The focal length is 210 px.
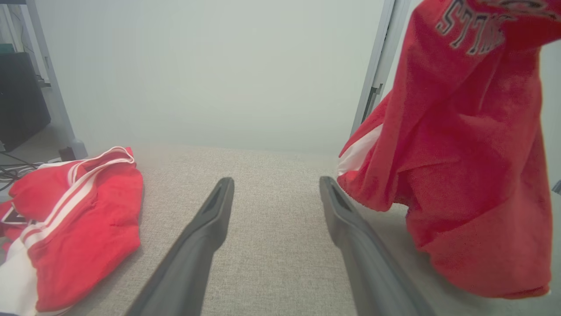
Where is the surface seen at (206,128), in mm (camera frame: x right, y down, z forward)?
(-242, -122, 696)

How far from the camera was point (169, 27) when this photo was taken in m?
0.559

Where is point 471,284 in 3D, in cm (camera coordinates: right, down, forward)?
(17.6, 11.0, 18.8)

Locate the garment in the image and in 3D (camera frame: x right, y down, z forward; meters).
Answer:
(460, 154), at (0.141, -0.009, 0.165)

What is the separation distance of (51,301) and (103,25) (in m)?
0.681

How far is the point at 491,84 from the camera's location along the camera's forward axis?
0.462ft

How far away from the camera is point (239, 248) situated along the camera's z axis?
0.743 ft

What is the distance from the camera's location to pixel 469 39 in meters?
0.120

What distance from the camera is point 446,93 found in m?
0.144

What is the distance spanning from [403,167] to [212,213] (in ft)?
0.566

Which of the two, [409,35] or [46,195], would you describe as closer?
[409,35]

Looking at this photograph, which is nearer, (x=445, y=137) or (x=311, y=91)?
(x=445, y=137)

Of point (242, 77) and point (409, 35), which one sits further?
point (242, 77)

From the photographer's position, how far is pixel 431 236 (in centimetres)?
20.7

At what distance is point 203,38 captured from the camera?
1.901ft

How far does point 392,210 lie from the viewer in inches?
12.12

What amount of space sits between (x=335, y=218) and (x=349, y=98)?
2.249 feet

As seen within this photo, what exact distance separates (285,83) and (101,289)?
0.620 m
